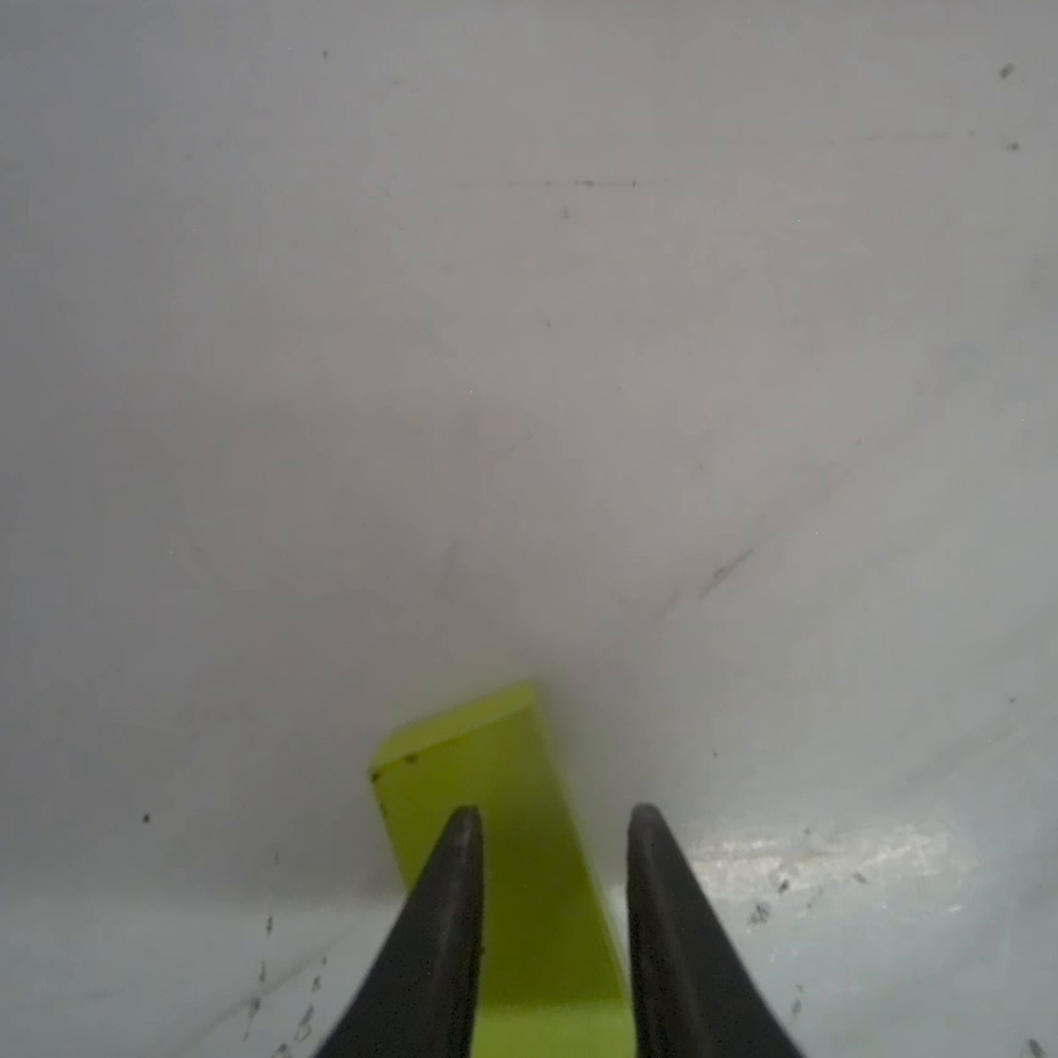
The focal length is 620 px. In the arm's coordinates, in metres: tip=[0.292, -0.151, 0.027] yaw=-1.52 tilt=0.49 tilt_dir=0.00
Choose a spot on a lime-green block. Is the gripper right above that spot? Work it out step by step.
Lime-green block: pixel (470, 758)
Spot straight below the gripper: (551, 827)
Offset right in the picture ≈ -0.013 m
Offset up in the picture ≈ 0.010 m
Picture right, in the arm's axes = (cos(yaw), sin(yaw)) = (cos(-1.52), sin(-1.52)) = (0.051, -0.999)
Picture up, in the arm's axes = (-sin(yaw), cos(yaw)) = (0.999, 0.051)
Move = offset right × picture right + offset up × picture up = -0.013 × (0.051, -0.999) + 0.010 × (0.999, 0.051) = (0.009, 0.013) m
New position = tip + move = (0.292, -0.151) + (0.009, 0.013) = (0.301, -0.138) m
Length of the move = √(0.009² + 0.013²) = 0.016 m
Lined up (within 0.02 m)? 0.016 < 0.02, so yes
